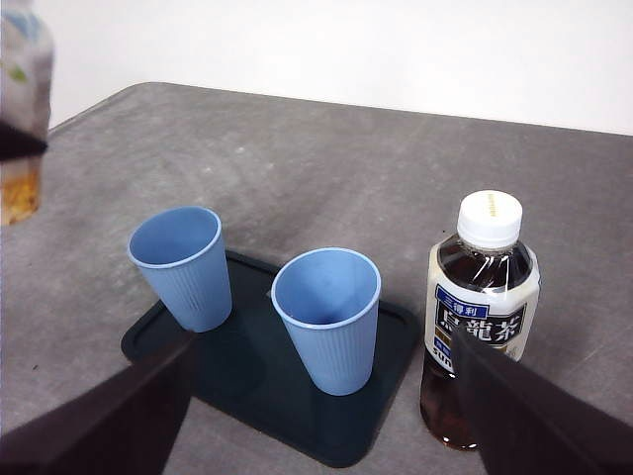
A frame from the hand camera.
| point x=103, y=406 depth (centimeters) | 8.2 |
| measured depth of point x=81, y=16 (centimeters) | 93.4 |
| Distance (point x=124, y=232, the held bottle located at x=20, y=109) (centimeters) | 39.7 |
| distance camera to point x=419, y=373 (centimeters) | 39.1 |
| estimated depth of the held bottle located at x=20, y=109 (centimeters) | 21.4 |
